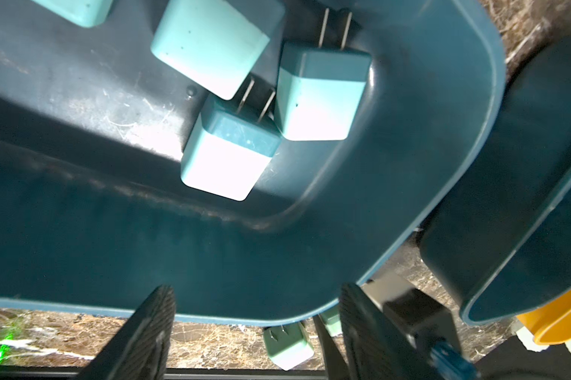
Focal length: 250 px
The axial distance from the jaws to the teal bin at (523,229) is 6.7 centimeters.
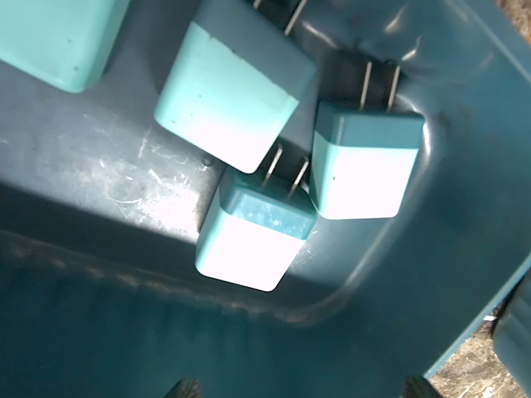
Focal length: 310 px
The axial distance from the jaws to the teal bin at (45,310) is 3.2 centimeters.
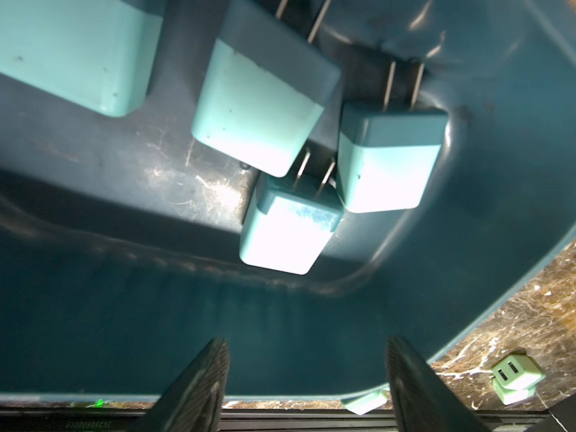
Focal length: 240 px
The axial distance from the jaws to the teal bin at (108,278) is 3.2 centimeters.
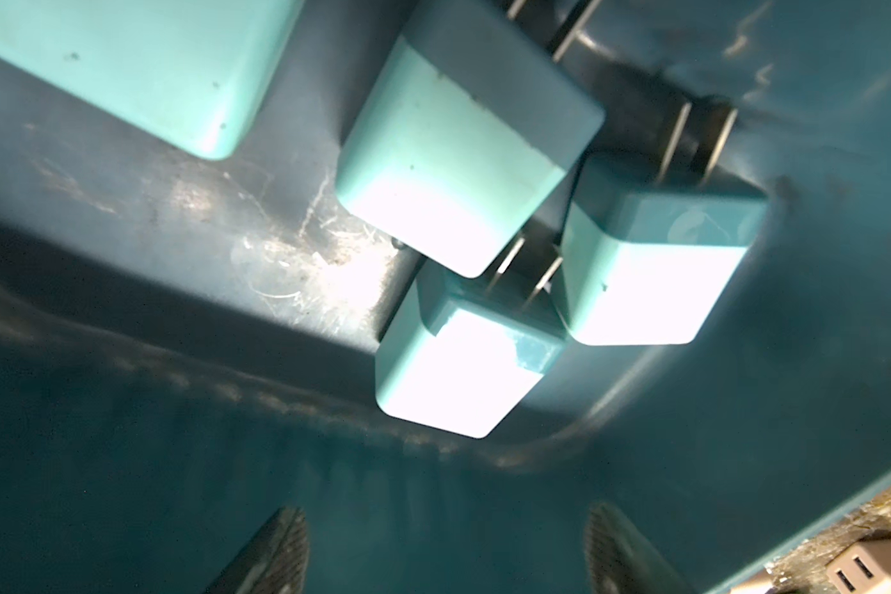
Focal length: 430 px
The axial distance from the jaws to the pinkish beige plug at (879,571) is 11.6 centimeters.
